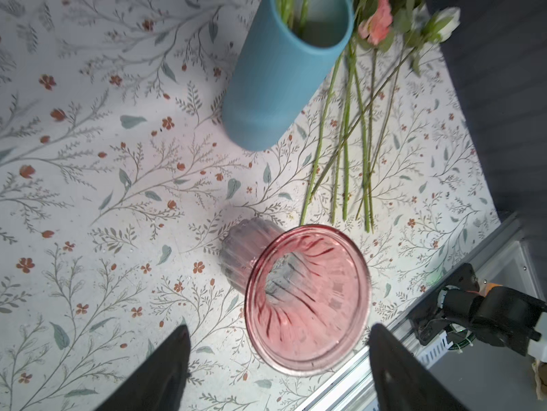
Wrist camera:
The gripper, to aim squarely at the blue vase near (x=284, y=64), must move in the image up.
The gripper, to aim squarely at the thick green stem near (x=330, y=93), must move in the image up.
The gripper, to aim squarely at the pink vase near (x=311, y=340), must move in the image down.
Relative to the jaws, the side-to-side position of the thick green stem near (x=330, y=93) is 3.6 inches to the right.
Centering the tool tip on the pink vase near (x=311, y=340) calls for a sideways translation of 1.0 inches to the right.
